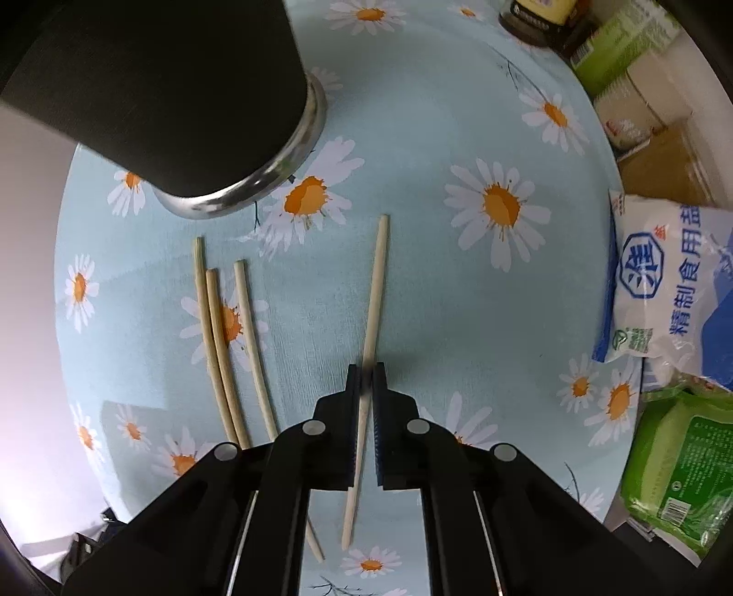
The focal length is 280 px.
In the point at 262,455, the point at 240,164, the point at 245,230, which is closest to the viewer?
the point at 262,455

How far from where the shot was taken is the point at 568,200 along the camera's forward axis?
0.418ft

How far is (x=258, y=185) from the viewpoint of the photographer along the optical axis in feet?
0.414

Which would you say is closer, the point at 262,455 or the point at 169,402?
the point at 262,455

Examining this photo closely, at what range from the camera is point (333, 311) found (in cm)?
13.0

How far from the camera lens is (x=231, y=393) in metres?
0.129

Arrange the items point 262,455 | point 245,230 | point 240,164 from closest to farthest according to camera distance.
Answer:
point 262,455 → point 240,164 → point 245,230

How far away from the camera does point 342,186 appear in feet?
0.425

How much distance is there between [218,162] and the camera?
0.330 feet

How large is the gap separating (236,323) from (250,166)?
78 mm

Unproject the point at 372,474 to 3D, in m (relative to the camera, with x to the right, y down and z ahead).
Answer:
(0.005, 0.090, 0.130)

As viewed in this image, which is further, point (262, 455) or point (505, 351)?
point (505, 351)

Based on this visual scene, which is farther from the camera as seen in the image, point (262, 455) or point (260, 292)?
point (260, 292)

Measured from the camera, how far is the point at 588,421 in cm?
12.7

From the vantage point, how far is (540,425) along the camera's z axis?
0.420 feet

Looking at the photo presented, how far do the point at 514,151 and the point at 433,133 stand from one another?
0.050 metres

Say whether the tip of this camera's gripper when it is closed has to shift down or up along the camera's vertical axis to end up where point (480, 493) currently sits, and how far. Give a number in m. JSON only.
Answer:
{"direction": "down", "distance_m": 0.017}

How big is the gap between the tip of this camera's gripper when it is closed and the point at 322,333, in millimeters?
31

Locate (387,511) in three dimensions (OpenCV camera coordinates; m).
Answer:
(0.014, 0.119, 0.129)

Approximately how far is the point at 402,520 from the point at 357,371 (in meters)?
0.103

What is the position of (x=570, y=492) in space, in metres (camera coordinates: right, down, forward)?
(0.151, 0.138, 0.127)

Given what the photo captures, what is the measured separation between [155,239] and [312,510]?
18.5 centimetres

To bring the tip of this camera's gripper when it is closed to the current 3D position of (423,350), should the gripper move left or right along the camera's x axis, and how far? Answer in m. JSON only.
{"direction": "right", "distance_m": 0.027}

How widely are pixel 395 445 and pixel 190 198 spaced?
14.8 cm

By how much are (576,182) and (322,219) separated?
0.519 feet

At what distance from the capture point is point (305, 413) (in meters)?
0.130

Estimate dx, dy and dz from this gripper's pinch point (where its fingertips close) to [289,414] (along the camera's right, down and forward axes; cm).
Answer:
(-3.8, 1.8, 0.1)
